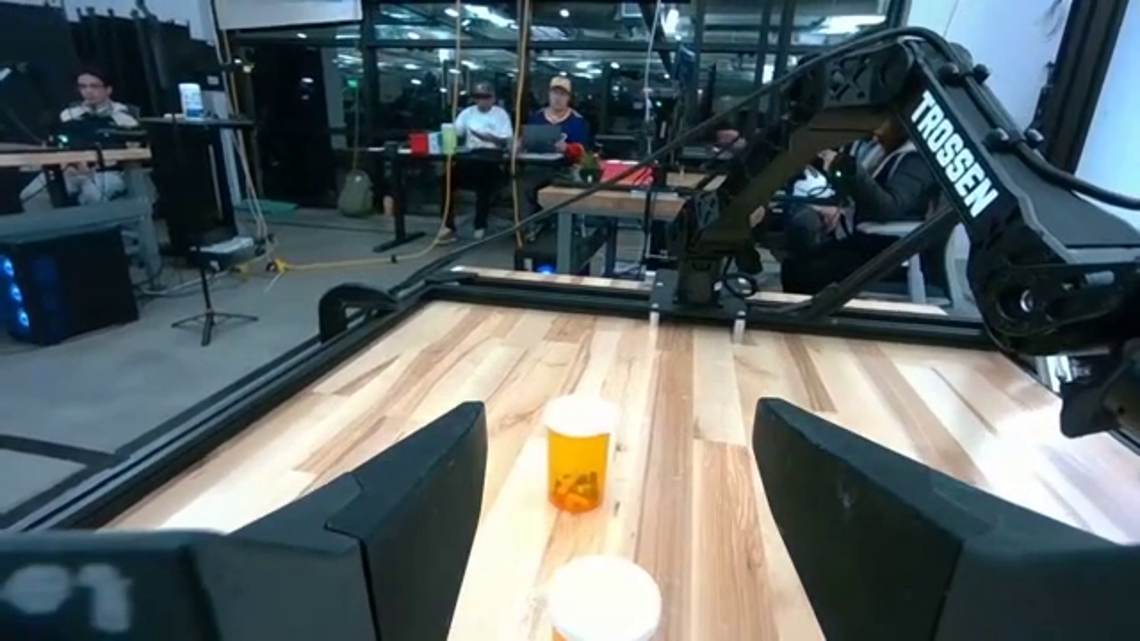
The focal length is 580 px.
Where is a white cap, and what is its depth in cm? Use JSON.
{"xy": [602, 595], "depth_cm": 23.1}
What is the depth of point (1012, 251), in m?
0.307
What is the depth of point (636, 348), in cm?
67.2
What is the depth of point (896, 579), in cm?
6.6
